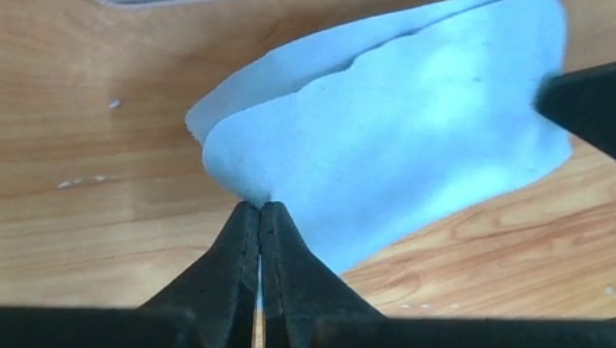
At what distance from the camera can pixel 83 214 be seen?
16.7cm

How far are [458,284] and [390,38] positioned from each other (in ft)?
0.434

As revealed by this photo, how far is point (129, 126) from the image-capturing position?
167 millimetres

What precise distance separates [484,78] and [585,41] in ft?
0.320

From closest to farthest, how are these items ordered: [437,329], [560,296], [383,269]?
1. [437,329]
2. [383,269]
3. [560,296]

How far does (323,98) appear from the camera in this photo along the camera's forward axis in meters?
0.153

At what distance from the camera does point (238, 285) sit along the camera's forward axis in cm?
9.2

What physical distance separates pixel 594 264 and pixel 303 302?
0.878 ft

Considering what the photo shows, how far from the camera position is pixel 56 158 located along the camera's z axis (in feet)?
0.521

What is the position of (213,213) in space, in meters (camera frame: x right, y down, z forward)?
(-0.030, 0.012, 0.189)

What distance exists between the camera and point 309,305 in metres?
0.085

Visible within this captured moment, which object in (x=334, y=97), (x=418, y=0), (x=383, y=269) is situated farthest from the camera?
(x=383, y=269)

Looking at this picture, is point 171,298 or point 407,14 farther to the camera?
point 407,14

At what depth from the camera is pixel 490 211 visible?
0.259 m

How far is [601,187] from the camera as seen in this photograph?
0.972ft

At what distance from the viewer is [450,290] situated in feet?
0.853

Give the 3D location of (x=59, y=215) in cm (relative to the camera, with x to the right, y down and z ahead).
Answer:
(-6.9, 1.2, 16.4)

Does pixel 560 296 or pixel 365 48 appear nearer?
pixel 365 48

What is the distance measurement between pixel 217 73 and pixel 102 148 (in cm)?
4.0

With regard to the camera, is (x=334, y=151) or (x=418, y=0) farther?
(x=418, y=0)

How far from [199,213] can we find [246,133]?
0.178 feet

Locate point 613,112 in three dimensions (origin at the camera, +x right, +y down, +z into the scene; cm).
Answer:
(9.3, -1.9, 19.0)

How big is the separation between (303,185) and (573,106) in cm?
9.8
